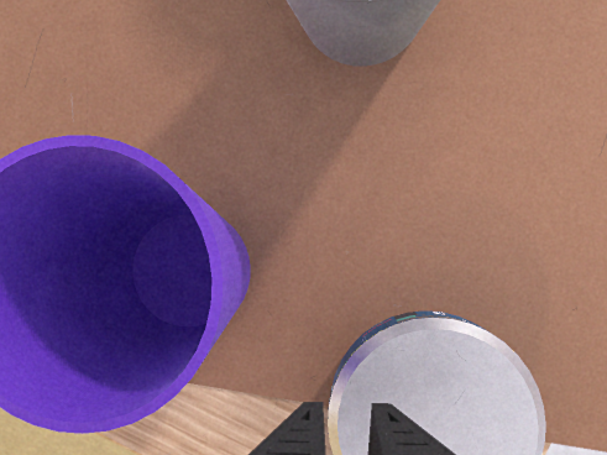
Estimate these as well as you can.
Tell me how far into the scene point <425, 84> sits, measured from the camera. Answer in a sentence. The camera sees point <425, 84> at a depth of 0.269 meters.
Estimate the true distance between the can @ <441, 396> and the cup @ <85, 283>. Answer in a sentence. The Euclidean distance from the can @ <441, 396> to the cup @ <85, 283> measures 0.147 meters.
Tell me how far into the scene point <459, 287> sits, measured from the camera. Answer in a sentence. From where the picture was taken, point <459, 287> is about 0.265 meters away.
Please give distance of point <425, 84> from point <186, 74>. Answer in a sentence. The real-world distance between point <425, 84> and point <186, 74> is approximately 0.110 meters.
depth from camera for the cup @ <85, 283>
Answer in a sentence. The distance between the lens and the cup @ <85, 283> is 0.234 meters.
